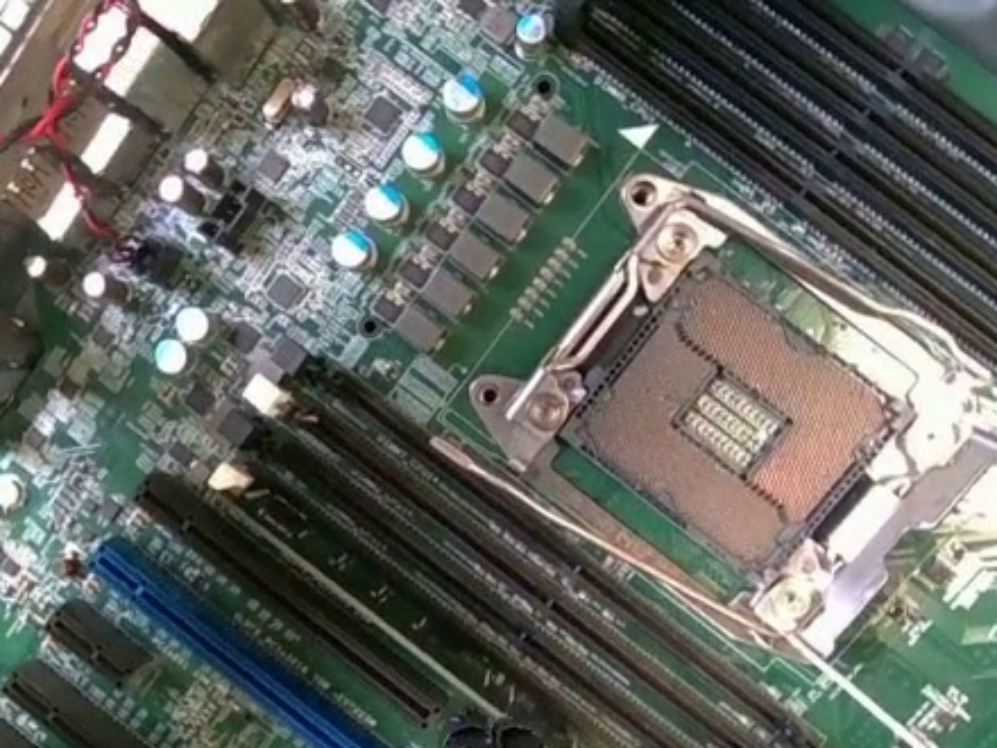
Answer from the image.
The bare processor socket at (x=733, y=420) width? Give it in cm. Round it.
About 6 cm across.
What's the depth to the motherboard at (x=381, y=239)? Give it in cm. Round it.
The camera is 21 cm from the motherboard at (x=381, y=239).
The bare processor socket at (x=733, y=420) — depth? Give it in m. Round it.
0.20 m or so.
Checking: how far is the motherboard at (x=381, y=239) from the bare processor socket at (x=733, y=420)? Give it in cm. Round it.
About 9 cm apart.
